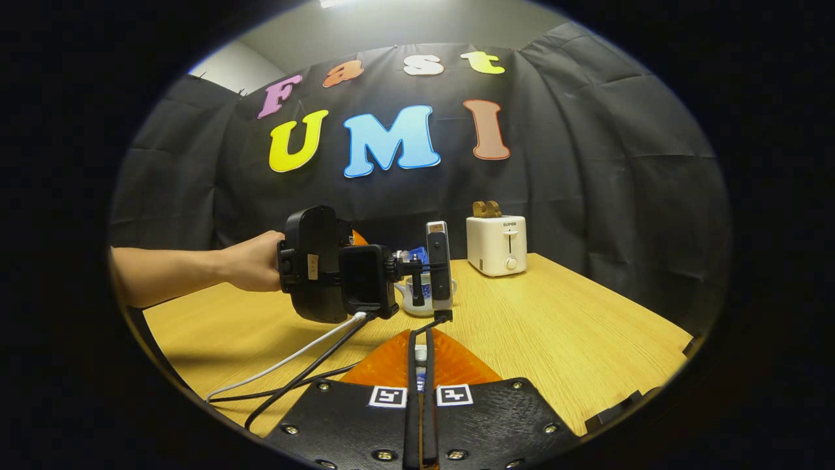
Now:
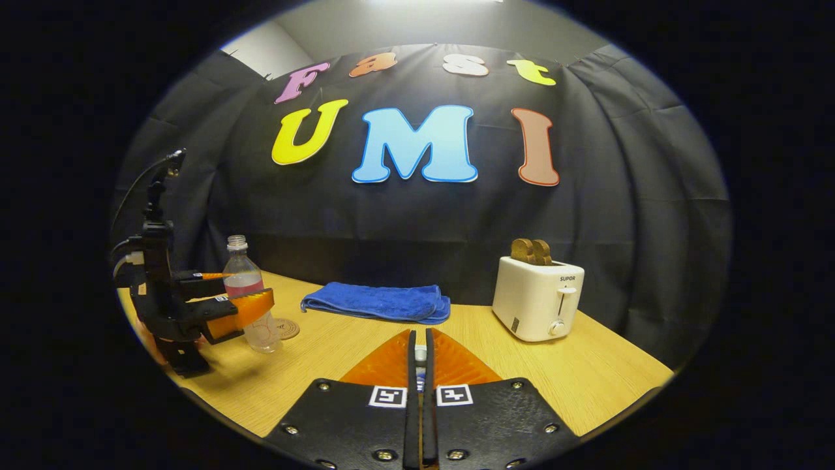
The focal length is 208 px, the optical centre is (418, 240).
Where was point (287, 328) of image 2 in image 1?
hidden
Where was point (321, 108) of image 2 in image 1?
[305, 120]
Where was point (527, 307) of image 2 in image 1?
[486, 250]
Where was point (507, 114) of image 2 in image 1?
[460, 106]
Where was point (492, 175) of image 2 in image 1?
[454, 157]
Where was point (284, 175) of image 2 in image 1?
[285, 180]
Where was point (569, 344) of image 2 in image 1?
[527, 278]
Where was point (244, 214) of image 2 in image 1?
[253, 219]
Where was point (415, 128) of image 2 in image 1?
[387, 128]
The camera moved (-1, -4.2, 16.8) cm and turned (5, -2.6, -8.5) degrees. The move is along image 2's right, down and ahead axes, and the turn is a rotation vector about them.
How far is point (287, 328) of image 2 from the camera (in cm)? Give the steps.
In image 1: hidden, so can't triangulate
Depth by eye: about 29.6 cm
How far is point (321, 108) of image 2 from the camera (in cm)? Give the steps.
In image 1: (305, 120)
Lens distortion: too large to triangulate
Depth by eye: about 55.2 cm
